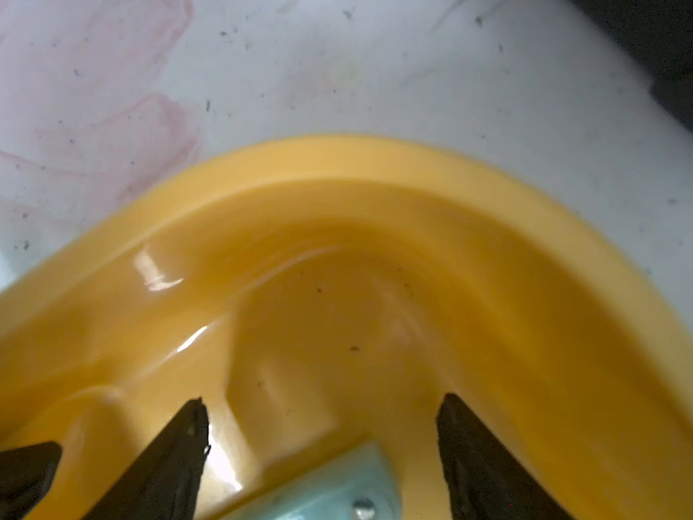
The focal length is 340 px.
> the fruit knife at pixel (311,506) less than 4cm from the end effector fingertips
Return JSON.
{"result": true}
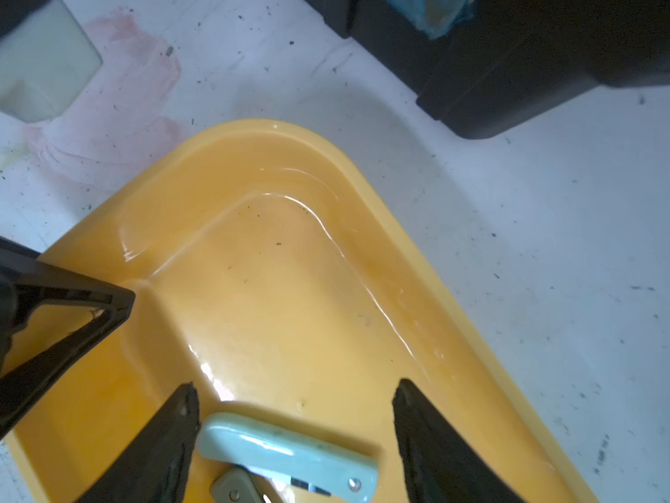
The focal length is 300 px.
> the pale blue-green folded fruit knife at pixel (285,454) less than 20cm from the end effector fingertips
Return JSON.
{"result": true}
